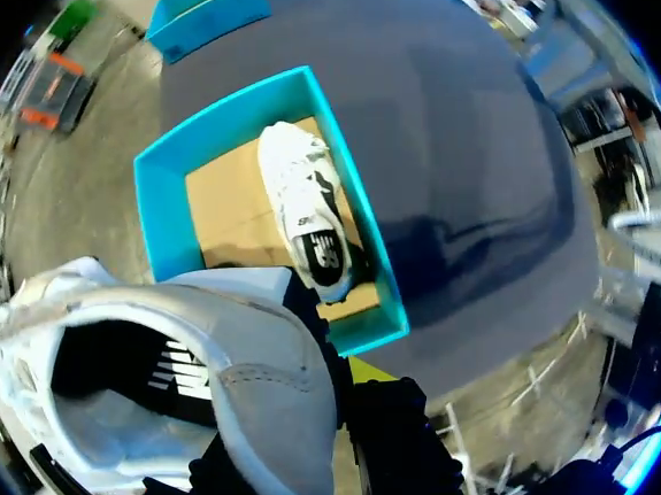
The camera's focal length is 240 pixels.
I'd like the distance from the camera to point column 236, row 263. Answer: 406 millimetres.
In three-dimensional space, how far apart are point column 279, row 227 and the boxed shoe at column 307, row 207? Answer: 45 millimetres.
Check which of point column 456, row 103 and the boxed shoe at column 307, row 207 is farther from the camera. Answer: Point column 456, row 103.
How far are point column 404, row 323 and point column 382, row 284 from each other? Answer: 69 millimetres.
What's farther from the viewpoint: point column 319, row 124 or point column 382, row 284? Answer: Point column 319, row 124.
